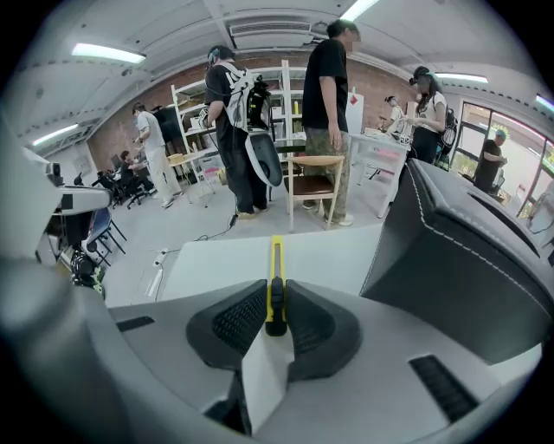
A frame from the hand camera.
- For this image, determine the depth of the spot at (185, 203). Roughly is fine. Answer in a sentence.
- I'd estimate 178 cm.
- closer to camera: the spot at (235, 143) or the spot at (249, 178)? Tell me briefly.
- the spot at (235, 143)
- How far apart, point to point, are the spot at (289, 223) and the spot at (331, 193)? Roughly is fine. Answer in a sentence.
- I'd say 51 cm.
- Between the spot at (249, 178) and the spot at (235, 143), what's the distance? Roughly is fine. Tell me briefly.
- 34 cm or so.
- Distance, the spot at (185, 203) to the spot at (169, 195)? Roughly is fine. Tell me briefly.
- Around 44 cm, point to point.
